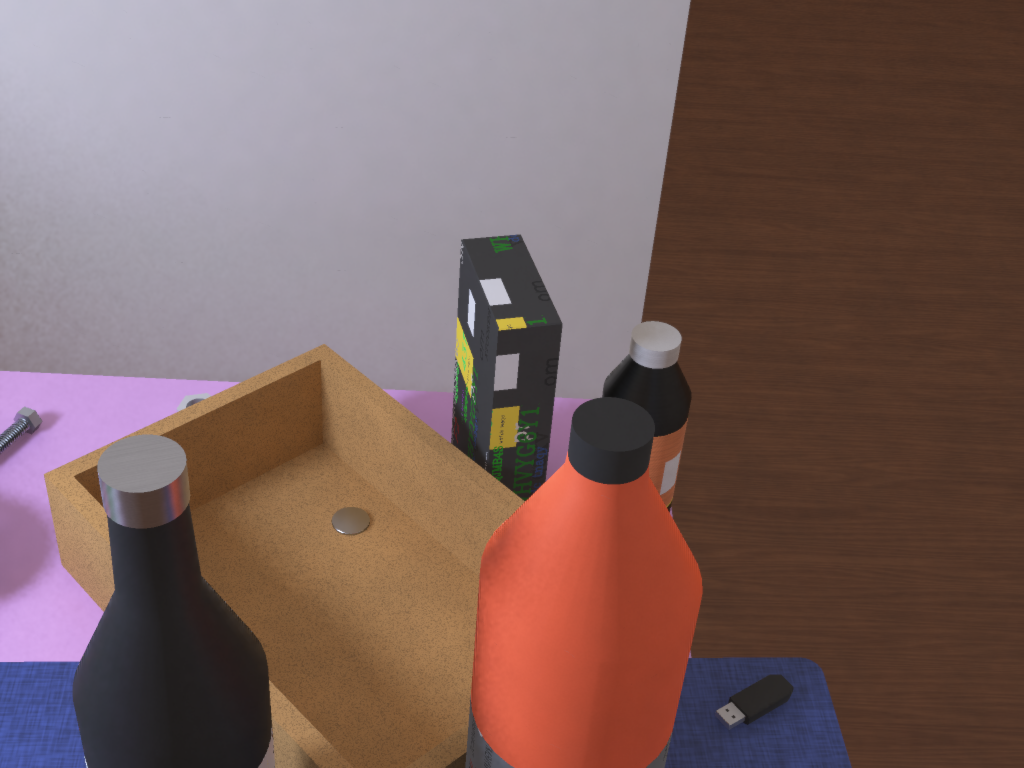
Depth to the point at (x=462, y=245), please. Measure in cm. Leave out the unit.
84.2
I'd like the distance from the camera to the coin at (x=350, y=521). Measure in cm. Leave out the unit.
88.2
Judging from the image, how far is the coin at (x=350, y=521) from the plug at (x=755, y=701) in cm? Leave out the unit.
27.5
